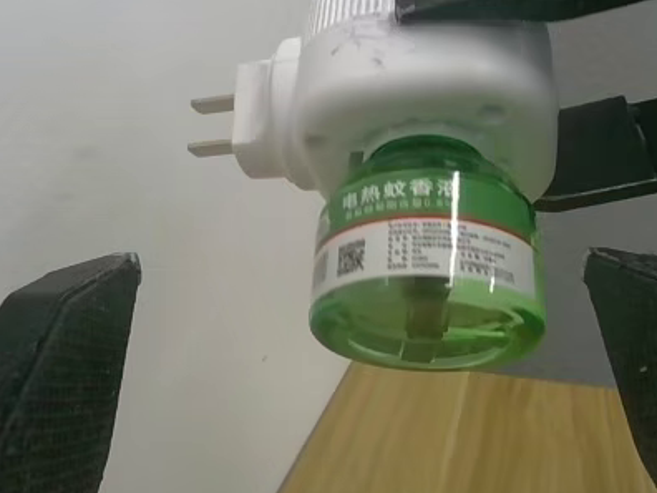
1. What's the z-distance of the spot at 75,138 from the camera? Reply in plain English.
In camera coordinates, the spot at 75,138 has a depth of 21.7 cm.
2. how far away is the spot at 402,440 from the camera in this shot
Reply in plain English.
From the viewpoint of this photo, the spot at 402,440 is 47.5 cm away.
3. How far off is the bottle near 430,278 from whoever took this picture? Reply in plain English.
In camera coordinates, the bottle near 430,278 has a depth of 9.5 cm.
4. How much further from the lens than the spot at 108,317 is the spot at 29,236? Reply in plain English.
The spot at 29,236 is farther from the camera than the spot at 108,317 by 11.2 cm.
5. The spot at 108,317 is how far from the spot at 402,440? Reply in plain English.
The distance of the spot at 402,440 from the spot at 108,317 is about 41.6 cm.
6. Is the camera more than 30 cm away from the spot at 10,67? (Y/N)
N
